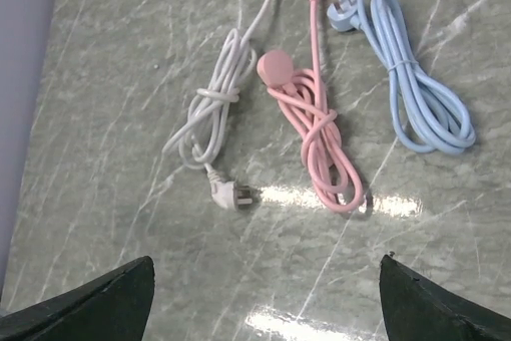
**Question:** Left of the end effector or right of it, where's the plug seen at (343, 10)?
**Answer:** right

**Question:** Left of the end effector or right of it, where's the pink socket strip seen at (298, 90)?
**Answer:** right

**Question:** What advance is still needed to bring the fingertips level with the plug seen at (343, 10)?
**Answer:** 34.0 centimeters

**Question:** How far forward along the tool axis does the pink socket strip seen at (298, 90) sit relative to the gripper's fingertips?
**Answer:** 30.4 centimeters

